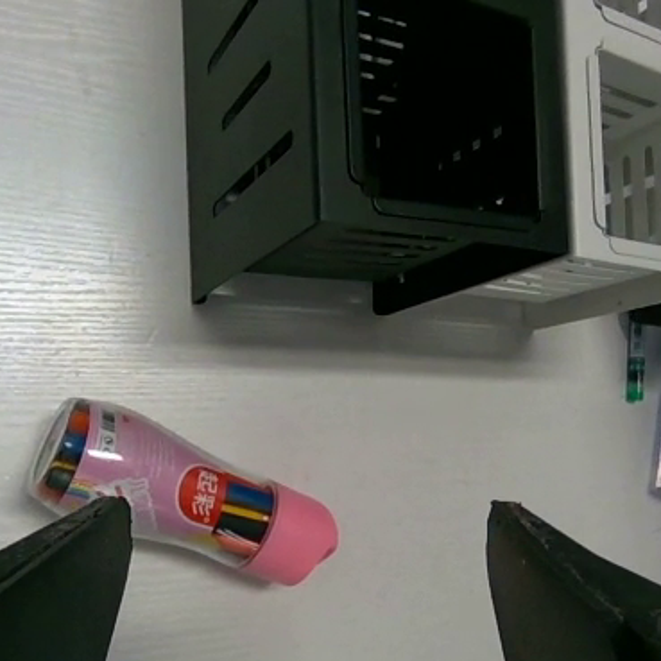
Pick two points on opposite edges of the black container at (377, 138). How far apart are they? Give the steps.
Actual span ≈ 16.1 cm
Opposite edges: (188, 156), (563, 156)
Span in pixels = 563 − 188 = 375 px
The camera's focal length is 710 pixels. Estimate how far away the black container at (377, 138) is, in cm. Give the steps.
Distance from the camera = focal length × actual span ÷ span in pixels = 710 × 16.1 ÷ 375 = 30.5 cm
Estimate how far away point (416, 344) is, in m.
0.39
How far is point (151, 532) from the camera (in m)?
0.28
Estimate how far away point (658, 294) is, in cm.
34.0
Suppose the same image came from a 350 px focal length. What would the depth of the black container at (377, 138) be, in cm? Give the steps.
Distance from the camera = focal length × actual span ÷ span in pixels = 350 × 16.1 ÷ 375 = 15.0 cm
